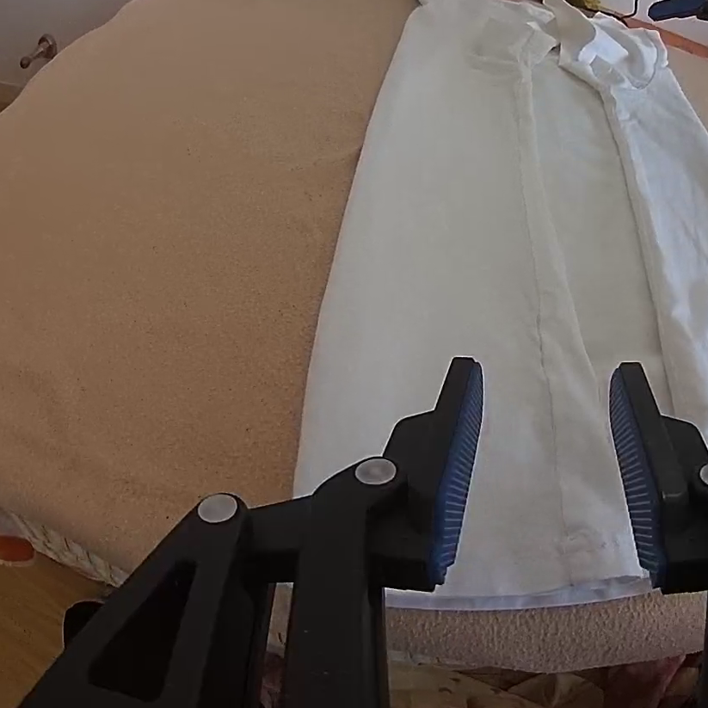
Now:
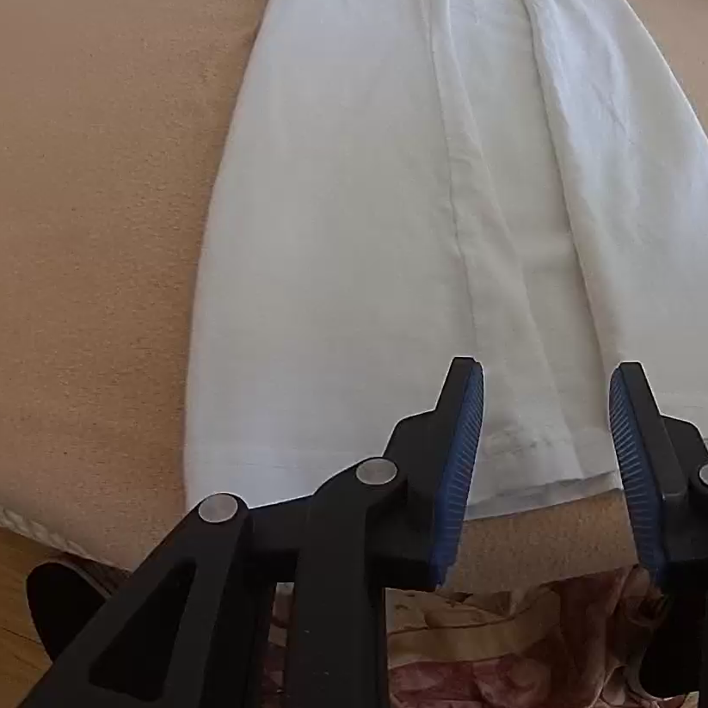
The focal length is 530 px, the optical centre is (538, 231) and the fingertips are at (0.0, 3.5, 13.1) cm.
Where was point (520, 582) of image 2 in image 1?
[574, 664]
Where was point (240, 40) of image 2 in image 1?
[343, 160]
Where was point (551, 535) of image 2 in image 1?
[608, 625]
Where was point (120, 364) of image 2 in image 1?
[229, 448]
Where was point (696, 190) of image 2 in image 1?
out of view
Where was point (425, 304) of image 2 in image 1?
[513, 422]
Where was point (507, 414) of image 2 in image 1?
[585, 520]
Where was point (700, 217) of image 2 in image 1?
out of view
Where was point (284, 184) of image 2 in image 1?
[387, 304]
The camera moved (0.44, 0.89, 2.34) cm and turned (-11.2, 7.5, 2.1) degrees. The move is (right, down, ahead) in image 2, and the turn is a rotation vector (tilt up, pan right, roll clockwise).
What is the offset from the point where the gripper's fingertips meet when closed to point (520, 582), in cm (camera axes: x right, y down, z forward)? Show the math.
In image 1: (574, 664)
Lens distortion: too large to triangulate
Depth ≈ 13.8 cm
Right of the camera ≈ -0.6 cm
Down from the camera ≈ 10.9 cm
Offset = (right, down, depth) - fingertips = (-0.6, 10.9, 13.8) - (0.0, 3.5, 13.1) = (-0.6, 7.4, 0.7) cm
Would the fingertips close on that exact spot? no
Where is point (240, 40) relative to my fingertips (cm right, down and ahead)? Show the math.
In image 1: (343, 160)
Lens distortion: too large to triangulate
Depth ≈ 21.1 cm
Right of the camera ≈ -14.2 cm
Down from the camera ≈ -9.1 cm
Offset = (right, down, depth) - fingertips = (-14.2, -9.1, 21.1) - (0.0, 3.5, 13.1) = (-14.2, -12.6, 8.0) cm
Would the fingertips close on that exact spot? no
